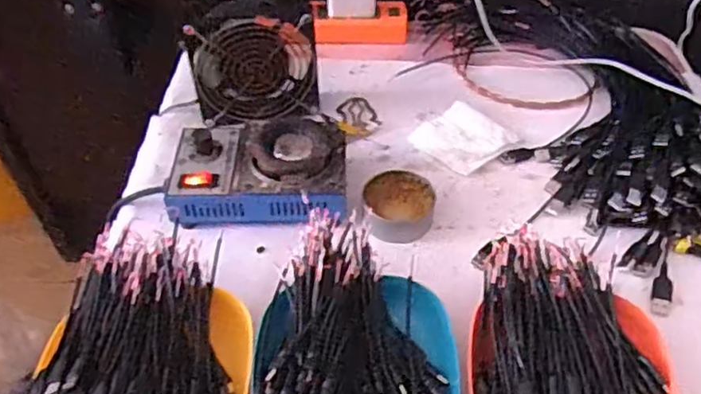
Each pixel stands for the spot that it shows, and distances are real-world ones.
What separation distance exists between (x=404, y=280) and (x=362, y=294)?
38mm

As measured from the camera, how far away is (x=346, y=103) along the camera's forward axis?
67.6cm

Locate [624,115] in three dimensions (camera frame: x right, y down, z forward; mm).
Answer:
(270, -80, 608)

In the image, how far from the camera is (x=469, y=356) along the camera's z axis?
0.431 metres

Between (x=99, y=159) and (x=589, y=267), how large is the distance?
2.480 ft

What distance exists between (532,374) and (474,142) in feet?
0.896

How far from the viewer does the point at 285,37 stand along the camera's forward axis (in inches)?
24.91

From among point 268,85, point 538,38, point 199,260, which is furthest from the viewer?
point 538,38

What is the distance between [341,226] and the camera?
49.4 cm

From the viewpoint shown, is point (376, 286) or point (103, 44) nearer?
point (376, 286)

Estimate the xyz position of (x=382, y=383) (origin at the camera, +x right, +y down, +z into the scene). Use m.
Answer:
(0.022, 0.124, 0.421)

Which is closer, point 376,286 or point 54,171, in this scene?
point 376,286

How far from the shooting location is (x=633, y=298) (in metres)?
0.488

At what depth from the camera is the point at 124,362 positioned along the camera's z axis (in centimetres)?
42.5

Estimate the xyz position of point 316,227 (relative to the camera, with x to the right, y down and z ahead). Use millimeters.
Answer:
(-25, 23, 486)

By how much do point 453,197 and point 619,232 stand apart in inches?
5.87

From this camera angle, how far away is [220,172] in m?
0.555

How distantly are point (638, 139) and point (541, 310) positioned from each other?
0.231 metres

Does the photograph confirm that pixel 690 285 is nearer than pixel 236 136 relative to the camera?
Yes

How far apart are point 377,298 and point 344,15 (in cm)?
40.9

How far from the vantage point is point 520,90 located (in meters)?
0.681

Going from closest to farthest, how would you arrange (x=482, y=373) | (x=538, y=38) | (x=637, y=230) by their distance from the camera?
(x=482, y=373) < (x=637, y=230) < (x=538, y=38)

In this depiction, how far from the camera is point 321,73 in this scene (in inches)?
27.54
